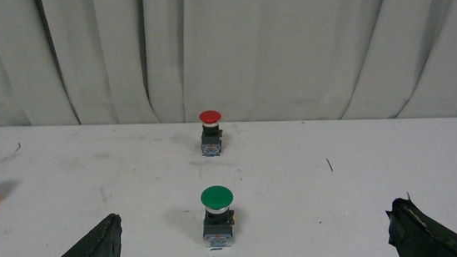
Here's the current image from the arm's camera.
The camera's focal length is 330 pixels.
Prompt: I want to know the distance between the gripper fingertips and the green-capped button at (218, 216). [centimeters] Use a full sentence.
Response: Distance from the claw tips to the green-capped button at (218, 216) is estimated at 29.9 cm.

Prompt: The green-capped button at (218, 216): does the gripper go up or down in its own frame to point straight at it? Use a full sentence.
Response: To aim directly at the green-capped button at (218, 216), the end effector must shift, in its own frame, down.

